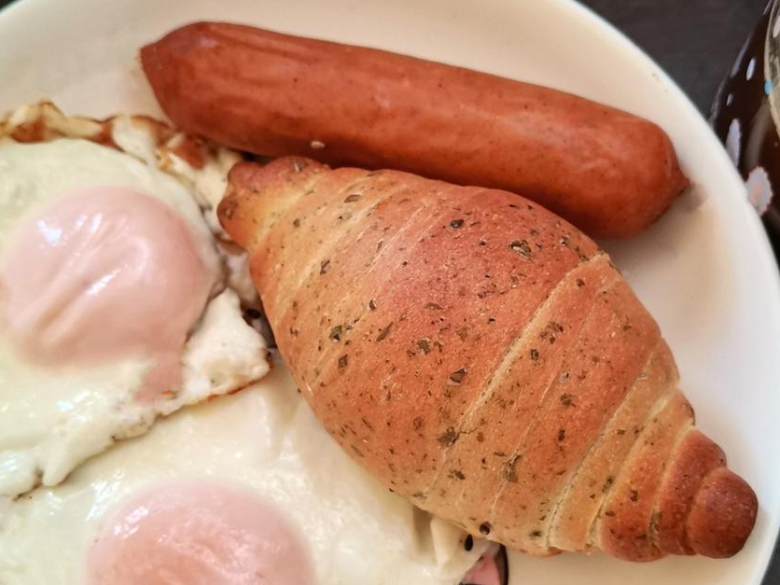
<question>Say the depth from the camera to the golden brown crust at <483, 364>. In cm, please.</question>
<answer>23 cm</answer>
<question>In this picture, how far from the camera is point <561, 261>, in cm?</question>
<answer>23 cm</answer>
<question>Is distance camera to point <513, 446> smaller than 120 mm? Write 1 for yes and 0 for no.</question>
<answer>0</answer>
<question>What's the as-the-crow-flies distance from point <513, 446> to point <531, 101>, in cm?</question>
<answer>7 cm</answer>
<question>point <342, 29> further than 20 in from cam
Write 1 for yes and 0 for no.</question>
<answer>0</answer>
